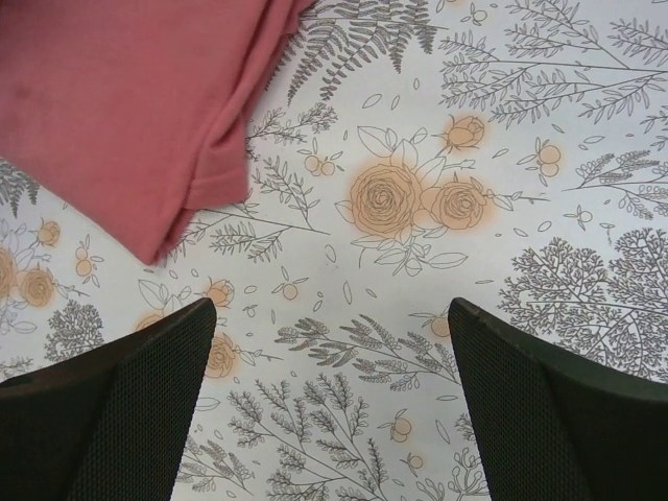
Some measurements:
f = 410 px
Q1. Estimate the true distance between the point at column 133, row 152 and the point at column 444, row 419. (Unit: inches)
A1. It's about 9.8 inches.

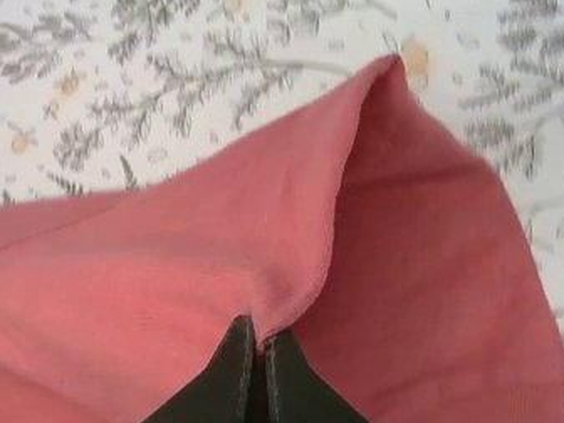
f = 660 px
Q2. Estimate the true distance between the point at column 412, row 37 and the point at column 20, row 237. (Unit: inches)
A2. It's about 8.1 inches.

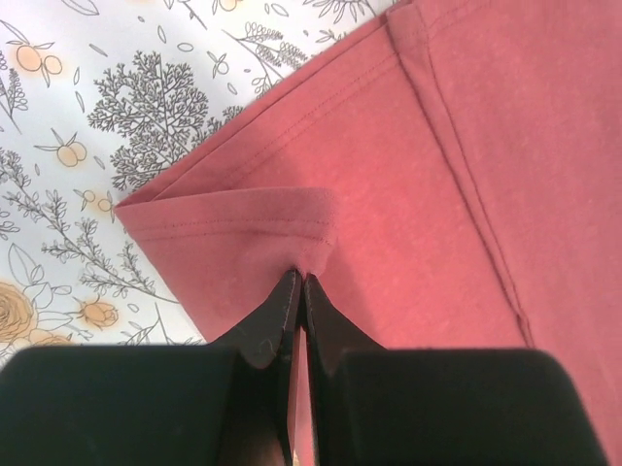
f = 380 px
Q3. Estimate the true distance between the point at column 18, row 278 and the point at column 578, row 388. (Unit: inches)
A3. It's about 14.9 inches.

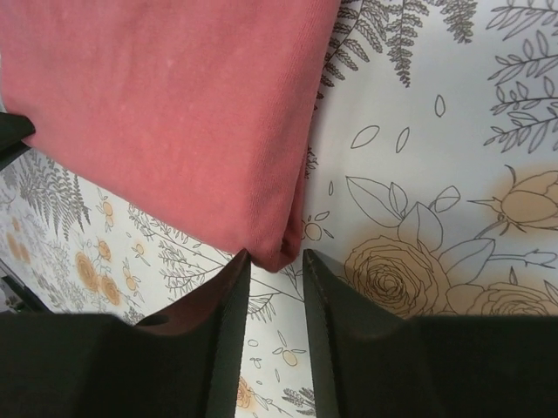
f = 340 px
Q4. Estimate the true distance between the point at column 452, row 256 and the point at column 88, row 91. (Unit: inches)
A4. It's about 8.0 inches.

